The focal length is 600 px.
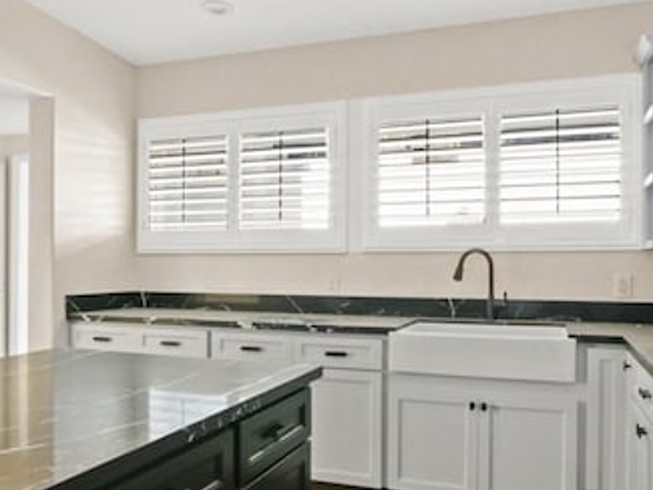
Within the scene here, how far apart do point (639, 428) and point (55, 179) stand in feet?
11.0

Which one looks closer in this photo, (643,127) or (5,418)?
(5,418)

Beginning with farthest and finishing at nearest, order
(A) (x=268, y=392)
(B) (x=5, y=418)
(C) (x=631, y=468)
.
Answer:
(C) (x=631, y=468) > (A) (x=268, y=392) > (B) (x=5, y=418)

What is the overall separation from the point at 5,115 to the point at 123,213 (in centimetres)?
104

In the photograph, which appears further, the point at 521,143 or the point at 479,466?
the point at 521,143

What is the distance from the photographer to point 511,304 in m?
3.34

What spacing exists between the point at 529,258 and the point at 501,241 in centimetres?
18

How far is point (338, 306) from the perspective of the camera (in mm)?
3748

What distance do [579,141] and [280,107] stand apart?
1.86 metres

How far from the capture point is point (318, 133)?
12.6 ft

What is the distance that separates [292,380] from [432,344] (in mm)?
1356

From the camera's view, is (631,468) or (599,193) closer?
(631,468)

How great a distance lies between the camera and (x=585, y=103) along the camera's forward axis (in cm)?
324

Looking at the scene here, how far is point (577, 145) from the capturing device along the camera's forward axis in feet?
10.7

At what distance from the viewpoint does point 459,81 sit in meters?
3.54

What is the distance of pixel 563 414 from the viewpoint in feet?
8.72

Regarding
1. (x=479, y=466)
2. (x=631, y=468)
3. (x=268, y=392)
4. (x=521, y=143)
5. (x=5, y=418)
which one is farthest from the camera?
(x=521, y=143)

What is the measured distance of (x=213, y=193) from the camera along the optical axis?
415 cm

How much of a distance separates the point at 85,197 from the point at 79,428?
304 cm

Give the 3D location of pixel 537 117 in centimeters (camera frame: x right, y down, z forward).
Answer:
(119, -72, 335)

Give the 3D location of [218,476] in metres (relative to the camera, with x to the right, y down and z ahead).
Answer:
(-0.24, 0.52, 1.34)

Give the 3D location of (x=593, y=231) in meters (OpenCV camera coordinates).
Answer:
(1.46, -0.07, 3.21)

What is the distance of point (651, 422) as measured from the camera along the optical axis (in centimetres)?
197
